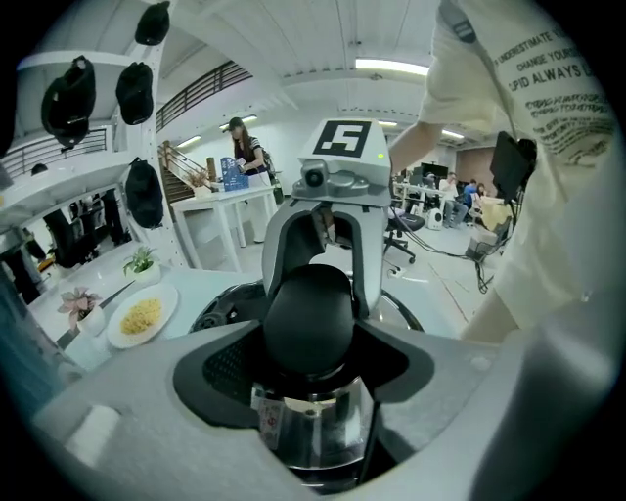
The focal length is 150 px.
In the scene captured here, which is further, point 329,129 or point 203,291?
point 203,291

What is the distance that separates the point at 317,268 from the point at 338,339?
0.058 meters

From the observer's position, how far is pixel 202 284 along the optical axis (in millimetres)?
249

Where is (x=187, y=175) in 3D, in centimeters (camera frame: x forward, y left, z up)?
(94.3, 100.1, 60.1)

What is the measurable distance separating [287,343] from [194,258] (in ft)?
4.976

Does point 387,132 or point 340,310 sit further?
point 387,132

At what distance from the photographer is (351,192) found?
132mm

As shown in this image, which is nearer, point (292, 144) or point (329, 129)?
point (329, 129)

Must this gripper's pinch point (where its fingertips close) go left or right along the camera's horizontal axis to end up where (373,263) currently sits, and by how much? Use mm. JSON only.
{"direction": "right", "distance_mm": 41}

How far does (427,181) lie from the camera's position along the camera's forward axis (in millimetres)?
2568

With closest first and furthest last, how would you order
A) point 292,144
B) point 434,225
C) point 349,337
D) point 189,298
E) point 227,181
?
1. point 349,337
2. point 189,298
3. point 227,181
4. point 434,225
5. point 292,144

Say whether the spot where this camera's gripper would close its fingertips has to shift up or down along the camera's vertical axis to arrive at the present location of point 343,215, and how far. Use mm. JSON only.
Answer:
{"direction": "up", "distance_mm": 83}

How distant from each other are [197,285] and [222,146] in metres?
5.117

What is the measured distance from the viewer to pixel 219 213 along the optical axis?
871mm

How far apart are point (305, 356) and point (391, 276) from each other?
1.393 metres

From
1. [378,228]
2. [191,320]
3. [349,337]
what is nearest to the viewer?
[349,337]

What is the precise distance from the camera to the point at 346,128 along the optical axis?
0.407ft

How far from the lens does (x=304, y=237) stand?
162 millimetres

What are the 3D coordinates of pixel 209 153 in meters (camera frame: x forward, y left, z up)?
(3.616, 3.068, 2.963)

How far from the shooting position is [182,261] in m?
0.587

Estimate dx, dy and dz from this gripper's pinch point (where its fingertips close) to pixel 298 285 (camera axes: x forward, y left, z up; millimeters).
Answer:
(3, 16, 25)

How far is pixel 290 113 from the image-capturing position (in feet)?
10.259

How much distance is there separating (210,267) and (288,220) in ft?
5.638

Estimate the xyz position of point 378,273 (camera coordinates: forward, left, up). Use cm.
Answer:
(10.2, -5.1, -1.9)

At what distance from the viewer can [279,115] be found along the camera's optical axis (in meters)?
3.175

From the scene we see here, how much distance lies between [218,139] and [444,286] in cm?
592.2

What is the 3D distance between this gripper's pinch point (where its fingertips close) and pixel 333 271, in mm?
38
